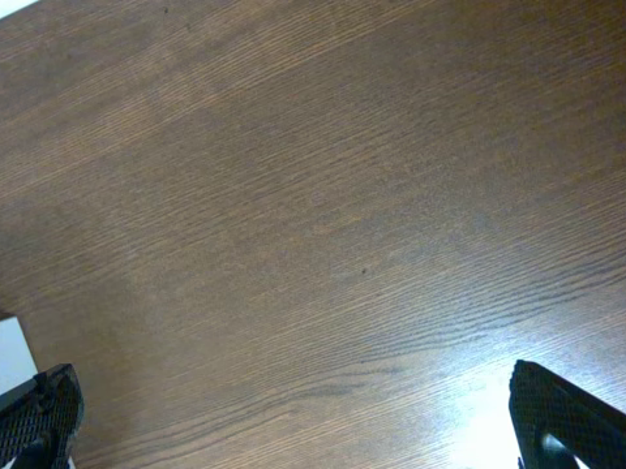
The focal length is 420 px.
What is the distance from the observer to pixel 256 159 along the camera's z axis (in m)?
0.362

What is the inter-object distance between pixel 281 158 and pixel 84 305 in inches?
8.56

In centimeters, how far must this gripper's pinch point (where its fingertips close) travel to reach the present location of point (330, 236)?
27.1

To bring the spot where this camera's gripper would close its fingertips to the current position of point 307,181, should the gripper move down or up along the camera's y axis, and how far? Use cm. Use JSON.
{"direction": "up", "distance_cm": 8.0}

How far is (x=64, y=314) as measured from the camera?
1.185ft

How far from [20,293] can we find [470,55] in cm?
44.4

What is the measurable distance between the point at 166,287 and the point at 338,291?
150 mm

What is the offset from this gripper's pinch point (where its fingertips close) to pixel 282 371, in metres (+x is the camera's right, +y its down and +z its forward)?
(-0.020, 0.084, 0.270)

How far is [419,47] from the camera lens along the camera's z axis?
0.362m

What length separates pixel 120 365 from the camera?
14.27 inches

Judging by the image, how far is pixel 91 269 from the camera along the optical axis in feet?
1.184

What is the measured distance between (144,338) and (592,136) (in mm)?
418

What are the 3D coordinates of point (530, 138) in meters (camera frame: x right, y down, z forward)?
(0.181, -0.080, 0.364)

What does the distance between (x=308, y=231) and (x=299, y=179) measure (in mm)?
45

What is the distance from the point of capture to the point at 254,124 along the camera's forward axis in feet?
1.185

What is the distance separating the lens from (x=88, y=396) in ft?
1.189

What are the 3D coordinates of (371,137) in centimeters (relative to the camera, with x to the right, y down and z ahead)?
(4.9, -8.2, 36.3)

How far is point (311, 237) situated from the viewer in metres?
0.363

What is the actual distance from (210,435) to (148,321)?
0.115 metres

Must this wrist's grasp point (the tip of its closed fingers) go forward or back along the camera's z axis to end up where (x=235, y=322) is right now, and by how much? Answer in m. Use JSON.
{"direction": "forward", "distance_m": 0.269}

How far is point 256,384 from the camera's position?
0.364 m

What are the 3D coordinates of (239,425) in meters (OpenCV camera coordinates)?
(-0.065, 0.167, 0.365)
